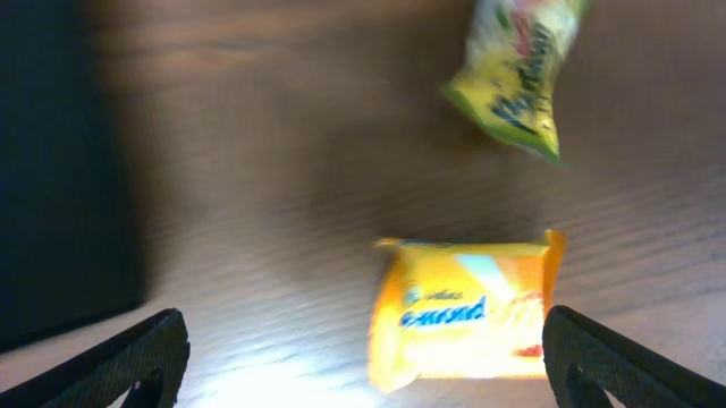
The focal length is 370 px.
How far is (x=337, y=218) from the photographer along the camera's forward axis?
0.172 metres

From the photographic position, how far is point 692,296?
0.548 feet

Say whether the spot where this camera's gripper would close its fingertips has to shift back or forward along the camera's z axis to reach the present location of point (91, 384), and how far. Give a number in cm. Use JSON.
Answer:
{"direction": "back", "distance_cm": 2.8}

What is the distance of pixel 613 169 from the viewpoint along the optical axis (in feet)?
0.569

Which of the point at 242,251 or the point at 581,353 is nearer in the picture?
the point at 581,353

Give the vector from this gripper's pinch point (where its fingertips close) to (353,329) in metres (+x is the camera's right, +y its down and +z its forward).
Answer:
(-0.003, 0.023, 0.072)

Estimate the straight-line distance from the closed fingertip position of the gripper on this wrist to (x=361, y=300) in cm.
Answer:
7.4

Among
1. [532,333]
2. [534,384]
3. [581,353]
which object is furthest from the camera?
[534,384]

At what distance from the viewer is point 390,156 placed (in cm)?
17.5

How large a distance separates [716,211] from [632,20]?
0.100m

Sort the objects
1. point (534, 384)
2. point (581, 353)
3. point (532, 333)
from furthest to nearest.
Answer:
point (534, 384) → point (532, 333) → point (581, 353)

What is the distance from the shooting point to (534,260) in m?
0.147

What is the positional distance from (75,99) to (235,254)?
9.4 centimetres

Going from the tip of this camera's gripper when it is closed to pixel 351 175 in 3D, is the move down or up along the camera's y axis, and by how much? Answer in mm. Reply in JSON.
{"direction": "up", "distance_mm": 48}

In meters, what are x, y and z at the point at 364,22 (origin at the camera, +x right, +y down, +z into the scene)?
(0.003, -0.090, 0.182)

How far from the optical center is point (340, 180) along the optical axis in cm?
17.4

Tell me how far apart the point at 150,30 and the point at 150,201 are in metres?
0.087

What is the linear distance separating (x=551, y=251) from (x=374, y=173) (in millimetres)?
83

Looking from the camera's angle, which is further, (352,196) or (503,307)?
(352,196)

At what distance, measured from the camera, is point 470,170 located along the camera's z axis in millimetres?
174

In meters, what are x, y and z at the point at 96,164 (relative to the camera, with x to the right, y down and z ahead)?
(-0.112, -0.016, 0.155)

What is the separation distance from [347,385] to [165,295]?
0.306 feet

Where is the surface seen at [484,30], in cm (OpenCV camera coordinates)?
(5.8, -7.9, 16.8)

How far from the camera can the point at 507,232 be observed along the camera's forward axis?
0.171 m

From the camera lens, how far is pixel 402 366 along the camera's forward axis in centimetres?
14.6

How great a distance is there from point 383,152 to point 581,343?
0.386ft

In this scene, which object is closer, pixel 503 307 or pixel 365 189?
pixel 503 307
